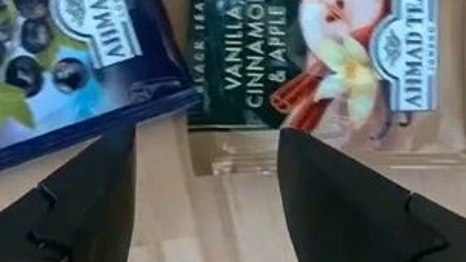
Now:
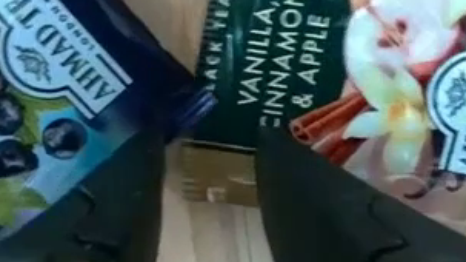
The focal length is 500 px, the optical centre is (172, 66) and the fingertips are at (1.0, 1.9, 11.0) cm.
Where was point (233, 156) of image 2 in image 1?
[228, 134]
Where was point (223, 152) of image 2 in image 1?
[219, 132]
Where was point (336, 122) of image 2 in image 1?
[306, 89]
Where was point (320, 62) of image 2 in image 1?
[285, 42]
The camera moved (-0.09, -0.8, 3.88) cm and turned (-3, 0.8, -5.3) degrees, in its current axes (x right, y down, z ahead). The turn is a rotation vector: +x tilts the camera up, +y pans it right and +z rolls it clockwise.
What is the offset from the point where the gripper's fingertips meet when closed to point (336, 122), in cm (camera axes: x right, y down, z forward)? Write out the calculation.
Match in image 1: (306, 89)
Lens distortion: small
With the camera's turn undone = (306, 89) rotated by (3, -0.8, 5.3) degrees = (297, 75)
Parallax in y = 75 - 122 = -47 px
Pixels from centre = 75 - 66 = 9 px
Depth = (focal length × move down - pixels from centre × move ahead) / parallax = (500 × (-0.8) - 9 × 3.88) / (-47) = (-400 - 34.92) / (-47) = -434.92 / (-47) = 9.3 cm
Right of the camera = (x - centre x) × depth / focal length = (336 - 172) × 9.3 / 500 = 3.1 cm
Down from the camera = (y - centre y) × depth / focal length = (122 - 66) × 9.3 / 500 = 1.0 cm
From the fingertips = (right, down, depth) - fingertips = (3.1, 1.0, 9.3) - (1.0, 1.9, 11.0) = (2.1, -0.9, -1.7) cm
Between the fingers? maybe
